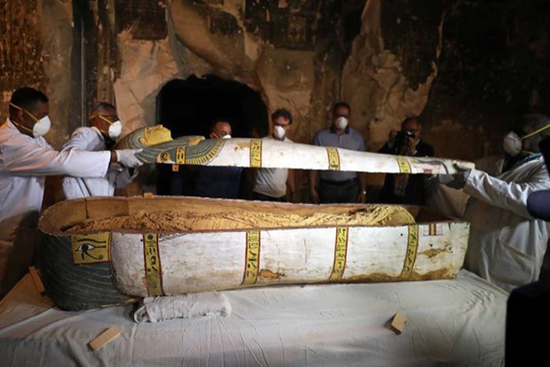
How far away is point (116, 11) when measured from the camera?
4.89 meters

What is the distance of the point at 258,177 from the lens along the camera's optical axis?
417 centimetres

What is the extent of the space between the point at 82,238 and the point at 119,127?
49.3 inches

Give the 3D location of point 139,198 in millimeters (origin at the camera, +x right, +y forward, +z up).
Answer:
(-1066, 3193, -117)

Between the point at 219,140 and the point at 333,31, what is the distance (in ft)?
11.1

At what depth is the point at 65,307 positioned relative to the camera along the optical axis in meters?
2.30

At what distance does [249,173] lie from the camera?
564 cm

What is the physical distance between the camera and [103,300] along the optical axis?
2334 mm

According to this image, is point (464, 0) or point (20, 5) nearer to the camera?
point (20, 5)

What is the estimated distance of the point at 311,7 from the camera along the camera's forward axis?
547cm

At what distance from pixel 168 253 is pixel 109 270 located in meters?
0.34

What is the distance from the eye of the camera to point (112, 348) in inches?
79.8

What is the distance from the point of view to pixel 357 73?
215 inches

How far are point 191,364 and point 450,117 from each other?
4.77m

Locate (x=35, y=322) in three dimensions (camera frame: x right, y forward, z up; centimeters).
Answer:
(-128, 218, -74)

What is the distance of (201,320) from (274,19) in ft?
14.0

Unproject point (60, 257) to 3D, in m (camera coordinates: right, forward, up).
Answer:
(-1.17, 2.22, -0.40)

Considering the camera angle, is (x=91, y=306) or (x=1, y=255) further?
(x=1, y=255)

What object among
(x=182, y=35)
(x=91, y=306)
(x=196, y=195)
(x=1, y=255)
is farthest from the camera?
(x=182, y=35)

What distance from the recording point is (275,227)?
253 cm

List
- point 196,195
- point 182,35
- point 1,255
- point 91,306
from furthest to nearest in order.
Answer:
point 182,35 > point 196,195 > point 1,255 > point 91,306

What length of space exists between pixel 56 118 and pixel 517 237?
4411 millimetres

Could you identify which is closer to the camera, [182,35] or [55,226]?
[55,226]
